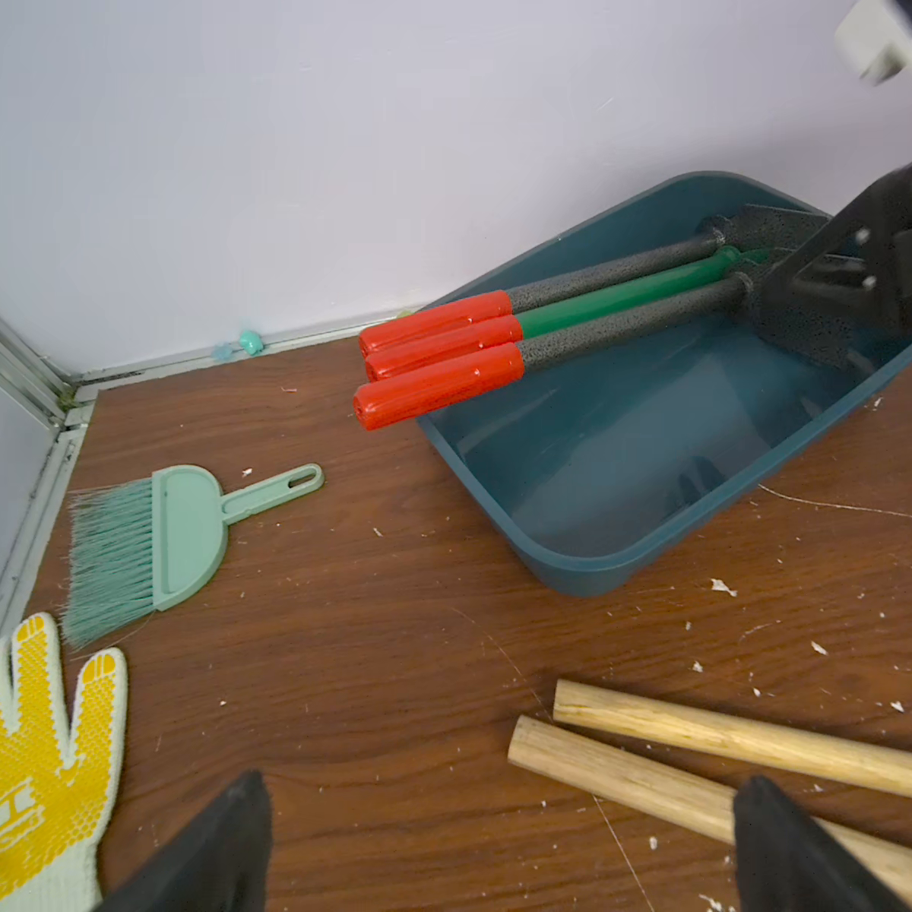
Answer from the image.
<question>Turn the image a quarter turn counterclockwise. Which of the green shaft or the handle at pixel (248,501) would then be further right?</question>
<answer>the handle</answer>
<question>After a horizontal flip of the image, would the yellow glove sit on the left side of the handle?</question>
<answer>no</answer>
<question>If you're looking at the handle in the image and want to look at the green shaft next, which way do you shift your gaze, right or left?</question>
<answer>right</answer>
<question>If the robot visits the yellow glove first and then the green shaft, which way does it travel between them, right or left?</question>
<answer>right</answer>
